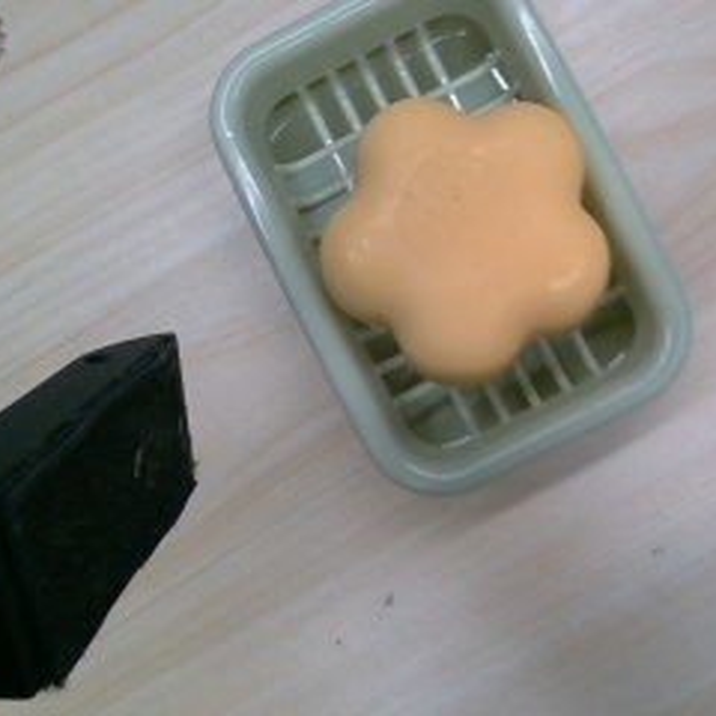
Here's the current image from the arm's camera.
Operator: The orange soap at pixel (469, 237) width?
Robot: 64 mm
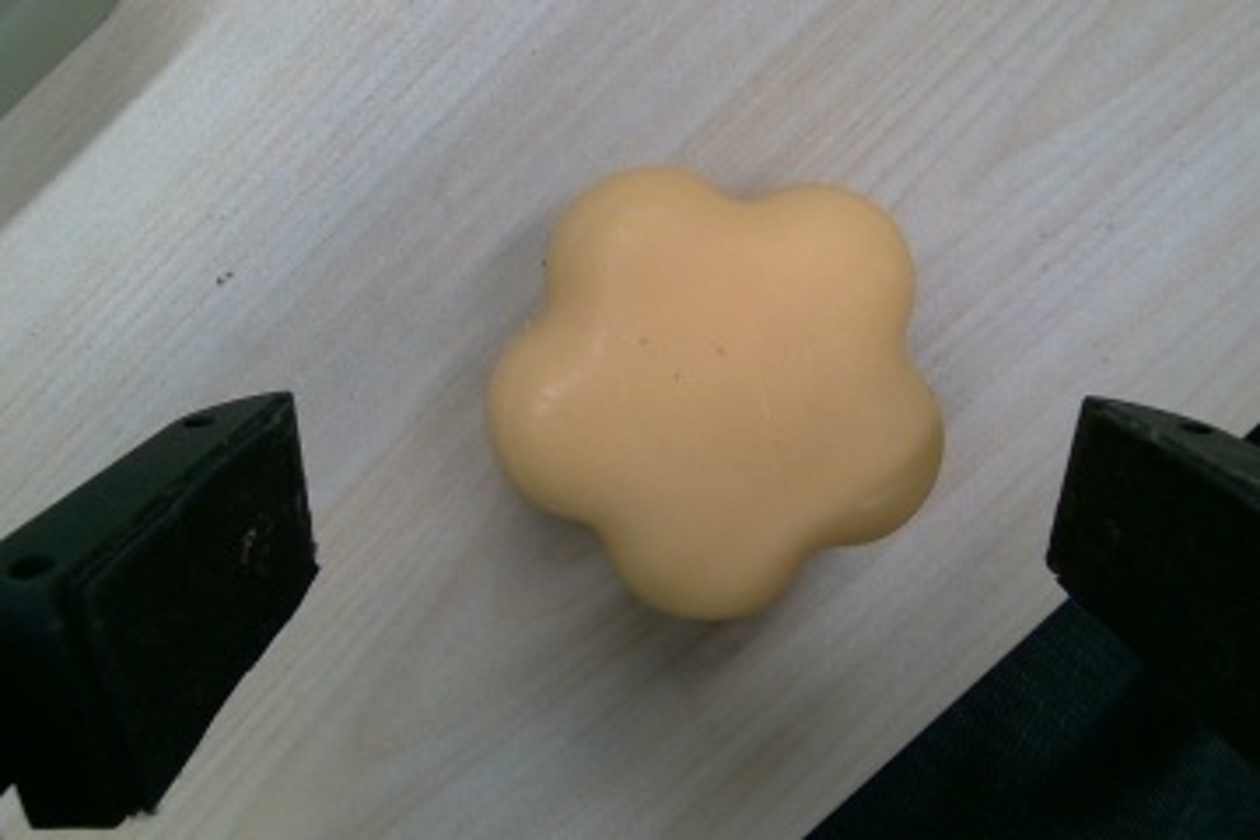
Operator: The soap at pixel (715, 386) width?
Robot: 61 mm
